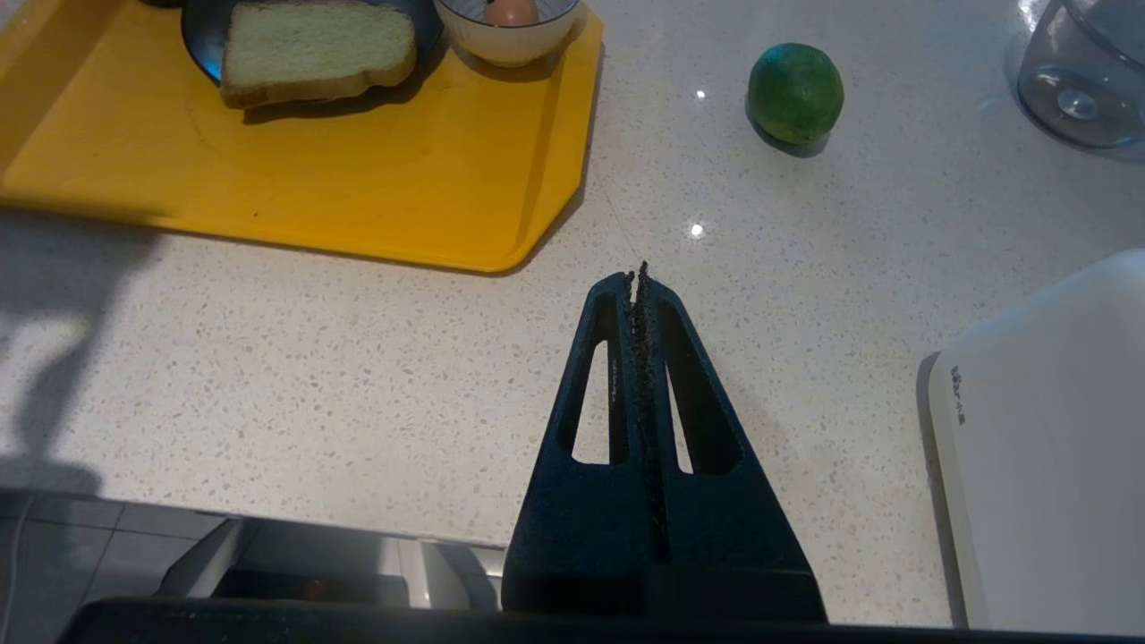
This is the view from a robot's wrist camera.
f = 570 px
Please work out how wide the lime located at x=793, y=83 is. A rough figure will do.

7 cm

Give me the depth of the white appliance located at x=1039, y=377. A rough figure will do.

26 cm

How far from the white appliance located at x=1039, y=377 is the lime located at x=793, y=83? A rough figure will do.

24 cm

